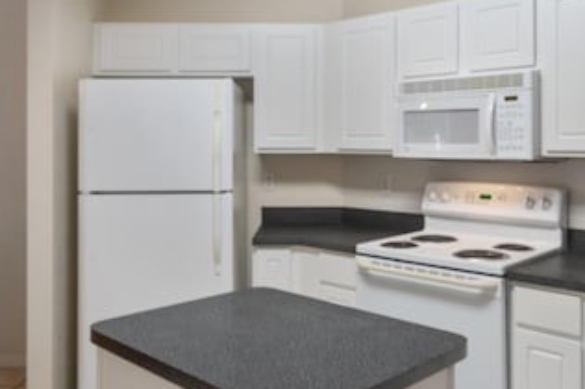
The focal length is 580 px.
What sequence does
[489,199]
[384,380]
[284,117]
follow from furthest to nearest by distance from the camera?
[284,117], [489,199], [384,380]

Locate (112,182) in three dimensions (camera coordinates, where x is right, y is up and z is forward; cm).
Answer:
(-90, 7, 309)

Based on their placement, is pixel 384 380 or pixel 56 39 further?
pixel 56 39

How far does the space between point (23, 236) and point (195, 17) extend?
1.85m

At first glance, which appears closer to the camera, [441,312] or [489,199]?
[441,312]

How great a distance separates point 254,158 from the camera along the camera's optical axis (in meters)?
3.87

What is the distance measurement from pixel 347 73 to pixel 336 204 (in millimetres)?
912

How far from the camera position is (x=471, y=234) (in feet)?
9.76

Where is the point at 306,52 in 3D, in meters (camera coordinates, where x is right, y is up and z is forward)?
(0.09, 0.84, 3.43)

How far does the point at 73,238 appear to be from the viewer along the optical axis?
3.38 metres

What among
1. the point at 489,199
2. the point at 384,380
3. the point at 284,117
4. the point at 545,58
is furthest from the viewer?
the point at 284,117

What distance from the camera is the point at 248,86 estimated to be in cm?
385

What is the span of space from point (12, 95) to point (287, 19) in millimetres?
1903

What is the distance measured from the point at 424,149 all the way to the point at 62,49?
77.6 inches

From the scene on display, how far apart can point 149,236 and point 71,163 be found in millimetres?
658

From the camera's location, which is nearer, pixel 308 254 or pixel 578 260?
pixel 578 260

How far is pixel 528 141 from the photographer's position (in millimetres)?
2425

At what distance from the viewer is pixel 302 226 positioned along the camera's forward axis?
3.72m

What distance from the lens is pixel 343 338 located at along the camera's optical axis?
52.0 inches

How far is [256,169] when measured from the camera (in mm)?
3863

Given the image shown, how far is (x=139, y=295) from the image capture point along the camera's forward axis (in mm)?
3124

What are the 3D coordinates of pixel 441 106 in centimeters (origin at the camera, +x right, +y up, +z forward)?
(72, 43, 274)

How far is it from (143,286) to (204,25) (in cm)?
156
